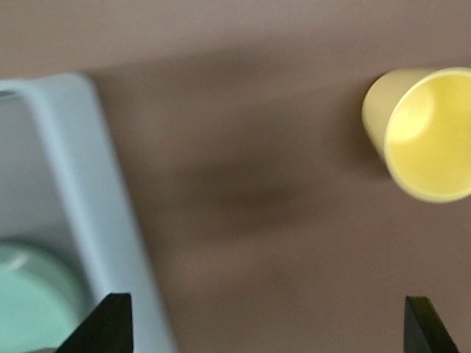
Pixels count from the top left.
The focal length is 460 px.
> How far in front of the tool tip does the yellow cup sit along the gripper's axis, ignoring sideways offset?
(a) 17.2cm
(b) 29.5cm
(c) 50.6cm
a
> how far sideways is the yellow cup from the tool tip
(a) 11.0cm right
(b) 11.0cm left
a
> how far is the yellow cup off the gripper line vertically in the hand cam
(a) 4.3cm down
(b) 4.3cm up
b
